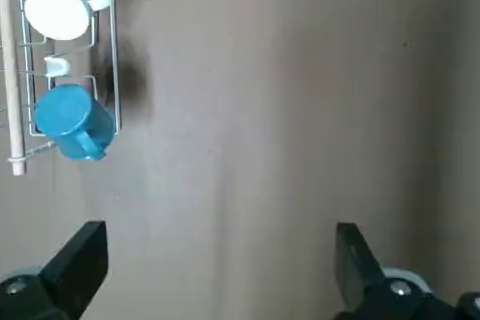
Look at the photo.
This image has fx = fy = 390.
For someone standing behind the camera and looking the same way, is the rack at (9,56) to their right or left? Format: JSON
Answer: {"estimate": "left"}
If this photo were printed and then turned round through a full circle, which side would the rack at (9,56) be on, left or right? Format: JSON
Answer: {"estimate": "left"}
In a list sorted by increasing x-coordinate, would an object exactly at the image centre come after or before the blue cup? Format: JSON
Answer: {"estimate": "after"}
